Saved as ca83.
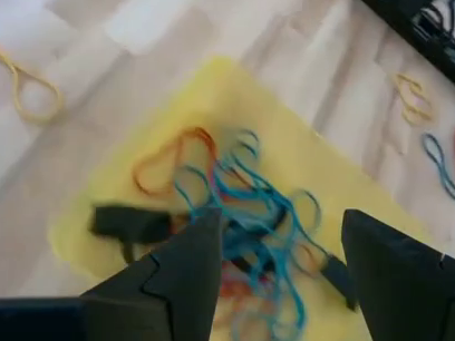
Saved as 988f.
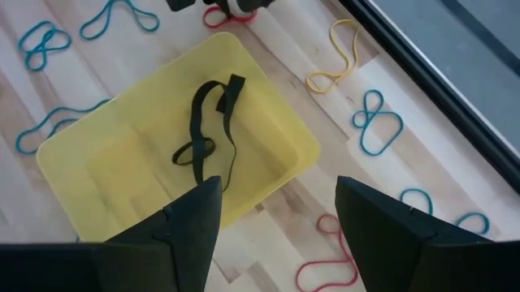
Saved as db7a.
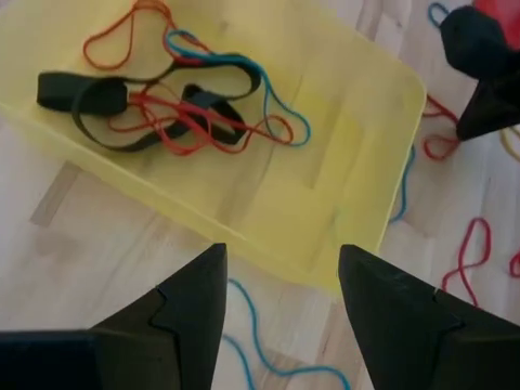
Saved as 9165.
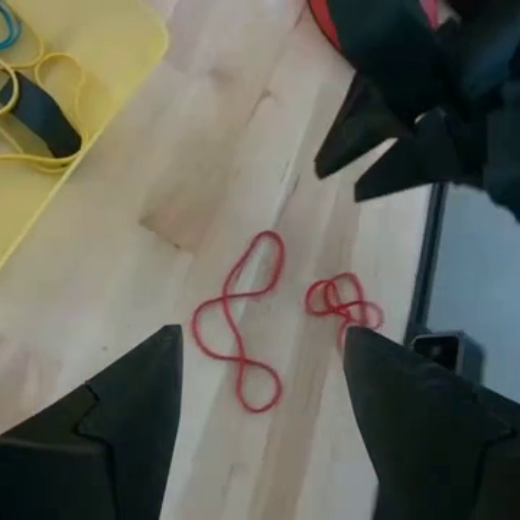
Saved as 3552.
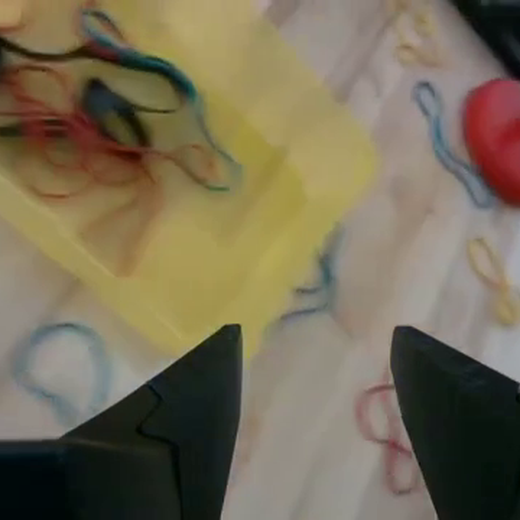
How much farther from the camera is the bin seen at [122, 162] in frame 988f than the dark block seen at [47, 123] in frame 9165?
6.9 centimeters.
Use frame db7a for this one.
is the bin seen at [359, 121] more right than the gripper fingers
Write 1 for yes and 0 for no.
1
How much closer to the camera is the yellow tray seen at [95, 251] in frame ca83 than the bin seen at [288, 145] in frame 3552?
10.9 centimeters.
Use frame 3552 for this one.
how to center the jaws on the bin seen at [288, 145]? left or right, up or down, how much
Left: 0.2 centimeters, up: 1.9 centimeters.
